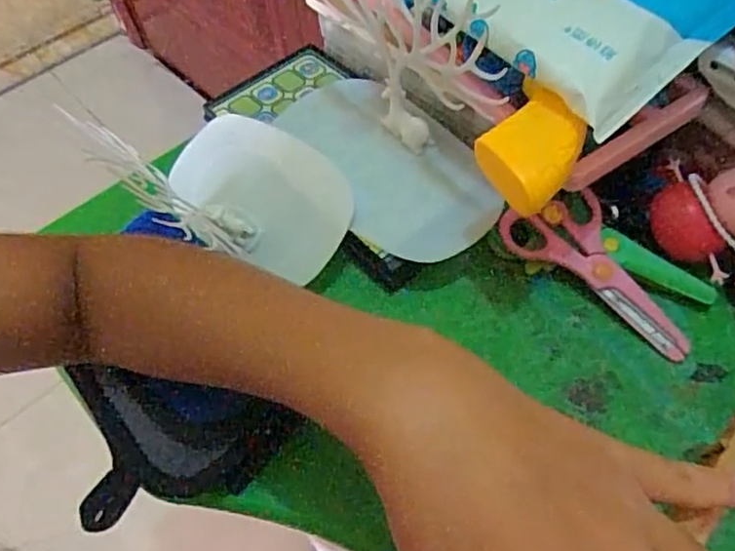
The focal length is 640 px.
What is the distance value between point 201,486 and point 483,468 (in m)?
0.188

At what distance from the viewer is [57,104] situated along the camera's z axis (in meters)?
1.643

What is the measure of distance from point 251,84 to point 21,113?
141.8cm

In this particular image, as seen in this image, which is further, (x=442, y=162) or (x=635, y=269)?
(x=442, y=162)

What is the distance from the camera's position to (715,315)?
35.3 centimetres

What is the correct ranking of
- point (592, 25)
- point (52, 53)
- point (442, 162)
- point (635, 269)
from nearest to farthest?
1. point (592, 25)
2. point (635, 269)
3. point (442, 162)
4. point (52, 53)

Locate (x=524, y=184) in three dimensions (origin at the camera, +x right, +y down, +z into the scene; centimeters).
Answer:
(7.4, -4.3, 29.7)

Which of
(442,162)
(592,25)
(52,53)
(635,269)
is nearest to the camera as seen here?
(592,25)

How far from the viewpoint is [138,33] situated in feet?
5.612

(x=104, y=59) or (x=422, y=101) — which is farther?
(x=104, y=59)

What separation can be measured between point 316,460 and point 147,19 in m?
1.634

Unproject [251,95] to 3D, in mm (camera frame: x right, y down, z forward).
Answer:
(-82, -130, 457)

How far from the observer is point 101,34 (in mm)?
1631

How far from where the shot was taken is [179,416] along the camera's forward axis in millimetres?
316

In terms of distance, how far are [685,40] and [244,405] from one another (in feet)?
0.902

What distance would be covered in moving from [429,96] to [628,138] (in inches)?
4.79

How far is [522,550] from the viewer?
182mm

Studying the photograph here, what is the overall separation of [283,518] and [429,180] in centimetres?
20.6

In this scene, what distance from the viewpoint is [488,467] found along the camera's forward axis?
18.3 cm

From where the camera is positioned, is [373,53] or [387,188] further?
[373,53]

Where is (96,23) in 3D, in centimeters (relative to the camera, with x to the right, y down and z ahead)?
(-69.2, -64.4, 163.4)

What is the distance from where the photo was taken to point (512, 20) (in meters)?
0.310

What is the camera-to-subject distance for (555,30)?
0.988 feet
